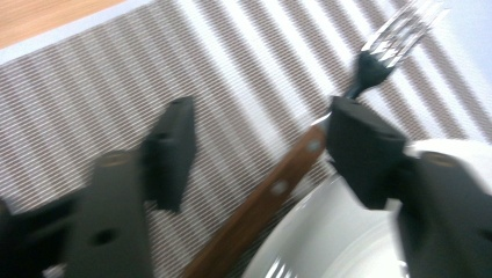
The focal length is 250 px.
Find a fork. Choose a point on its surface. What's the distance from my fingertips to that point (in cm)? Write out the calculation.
Where the fingertips would meet: at (257, 128), depth: about 10.8 cm
Fork: at (390, 44), depth: about 15.7 cm
Forward = object depth - fingertip depth = 15.7 - 10.8 = 4.9 cm
Right of the fingertips: about 8.6 cm
Down from the fingertips: about -5.5 cm
Total distance = sqrt(forward^2 + right^2 + down^2) = sqrt(4.9^2 + 8.6^2 + (-5.5)^2) = 11.3 cm
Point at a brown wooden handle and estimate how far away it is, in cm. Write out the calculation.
Pixel: (216, 258)
Edge pixels: (247, 198), (270, 218)
Apparent size = sqrt((270 - 247)^2 + (218 - 198)^2) = 30 px
Physical size: about 1.6 cm
Depth = focal length * physical size / apparent size = 250 * 1.6 / 30 = 13.3 cm
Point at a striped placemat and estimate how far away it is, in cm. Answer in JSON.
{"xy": [257, 56], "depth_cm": 14.5}
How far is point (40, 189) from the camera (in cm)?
11.9
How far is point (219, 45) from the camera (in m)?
0.143
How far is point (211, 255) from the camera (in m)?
0.121
